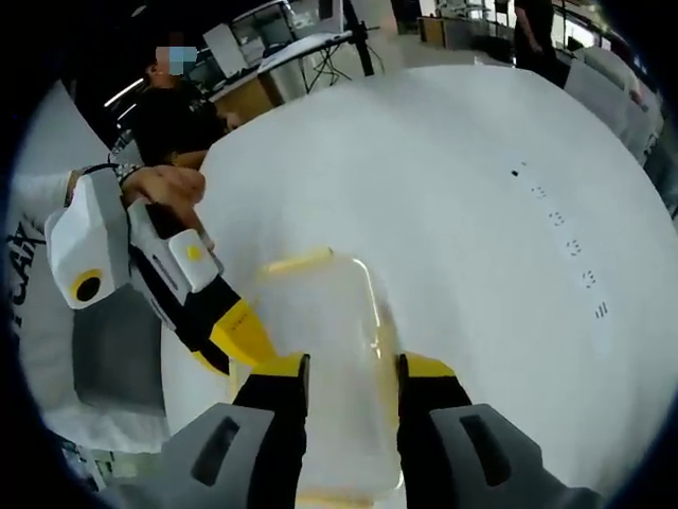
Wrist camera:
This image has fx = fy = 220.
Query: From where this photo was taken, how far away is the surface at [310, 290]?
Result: 23.0 centimeters.
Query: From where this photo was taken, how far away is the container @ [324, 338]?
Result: 20.3 centimeters.
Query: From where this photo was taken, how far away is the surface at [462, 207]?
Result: 22.5 centimeters.
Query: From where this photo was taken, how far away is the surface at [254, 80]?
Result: 125.4 centimeters.
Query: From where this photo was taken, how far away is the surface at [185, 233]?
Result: 9.8 centimeters.
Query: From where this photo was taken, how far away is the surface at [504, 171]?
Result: 23.2 centimeters.
